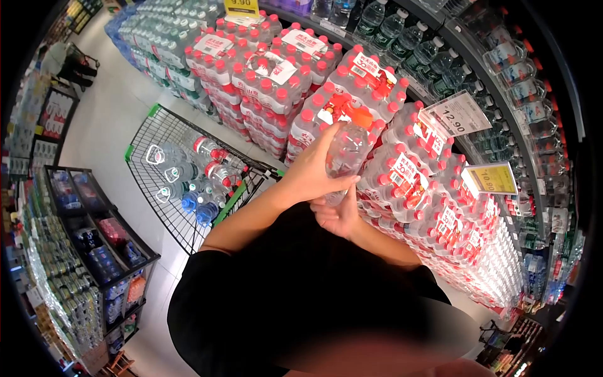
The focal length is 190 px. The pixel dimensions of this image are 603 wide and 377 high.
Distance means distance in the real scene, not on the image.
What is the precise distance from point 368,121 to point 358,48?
40.8cm

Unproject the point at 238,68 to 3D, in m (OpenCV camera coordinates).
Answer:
(-0.186, -0.385, 0.528)

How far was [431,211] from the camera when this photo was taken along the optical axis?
55.7 centimetres

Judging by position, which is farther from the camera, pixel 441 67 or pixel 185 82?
pixel 185 82

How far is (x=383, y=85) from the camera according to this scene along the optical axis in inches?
18.93

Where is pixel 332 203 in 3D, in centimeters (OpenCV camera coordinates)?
(7.6, 3.6, 38.7)

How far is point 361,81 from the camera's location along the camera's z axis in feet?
1.593

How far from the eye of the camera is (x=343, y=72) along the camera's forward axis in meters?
0.484

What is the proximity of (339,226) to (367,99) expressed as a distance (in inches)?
17.02

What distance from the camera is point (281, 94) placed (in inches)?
21.20

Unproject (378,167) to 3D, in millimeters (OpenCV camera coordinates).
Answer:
(257, -56, 553)

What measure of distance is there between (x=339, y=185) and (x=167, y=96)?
2175mm

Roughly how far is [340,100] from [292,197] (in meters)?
0.343

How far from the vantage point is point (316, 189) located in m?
0.306

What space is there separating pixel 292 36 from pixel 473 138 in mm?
826

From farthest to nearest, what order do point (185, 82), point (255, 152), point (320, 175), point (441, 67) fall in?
point (255, 152) → point (185, 82) → point (441, 67) → point (320, 175)

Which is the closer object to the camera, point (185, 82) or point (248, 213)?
point (248, 213)

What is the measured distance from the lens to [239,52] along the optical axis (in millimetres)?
564

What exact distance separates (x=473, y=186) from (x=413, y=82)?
0.470 meters

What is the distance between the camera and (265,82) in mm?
535

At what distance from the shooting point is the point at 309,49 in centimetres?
53.8

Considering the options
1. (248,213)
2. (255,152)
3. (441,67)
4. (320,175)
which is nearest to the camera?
(320,175)

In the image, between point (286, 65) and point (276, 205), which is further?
point (286, 65)
